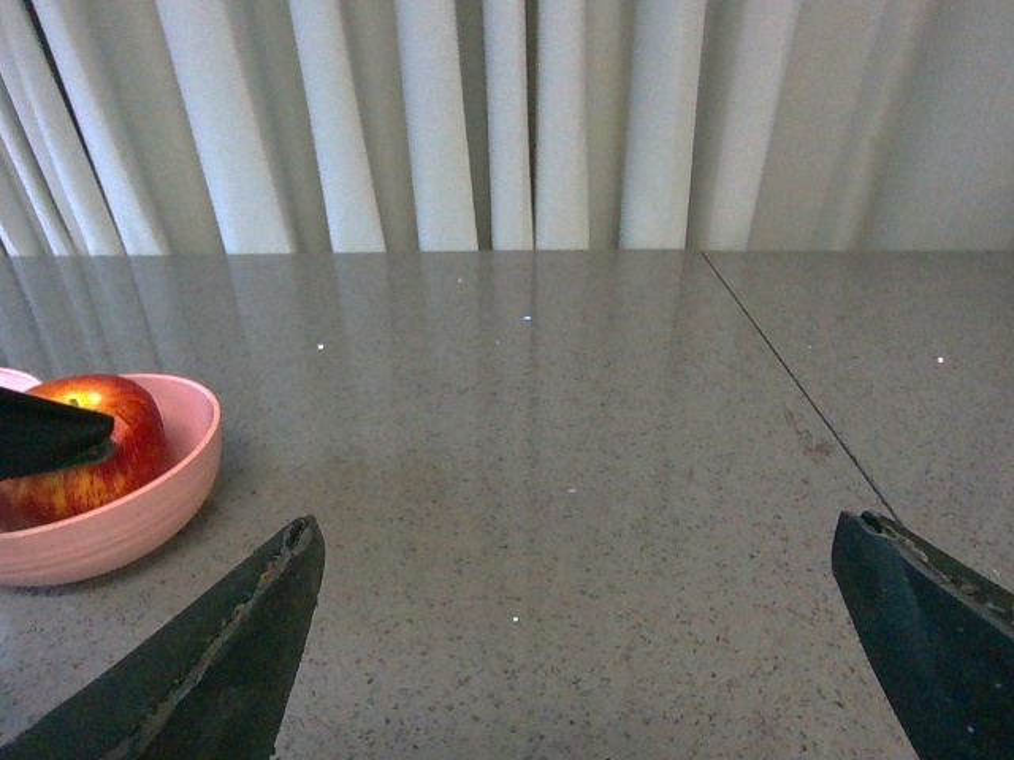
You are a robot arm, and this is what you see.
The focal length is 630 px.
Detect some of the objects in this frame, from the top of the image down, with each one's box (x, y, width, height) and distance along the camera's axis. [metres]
pink bowl: [0, 367, 40, 24]; 0.429 m
red apple: [0, 374, 168, 148]; 0.304 m
pink bowl: [0, 374, 222, 212]; 0.268 m

